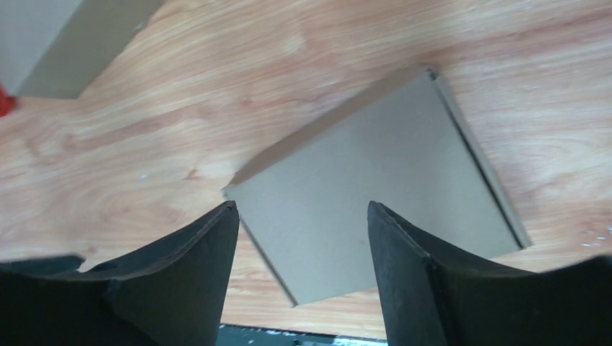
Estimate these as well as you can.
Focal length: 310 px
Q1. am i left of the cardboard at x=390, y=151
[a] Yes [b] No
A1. [a] Yes

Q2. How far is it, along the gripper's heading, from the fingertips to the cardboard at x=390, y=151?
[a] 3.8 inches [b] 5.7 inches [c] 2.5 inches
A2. [c] 2.5 inches

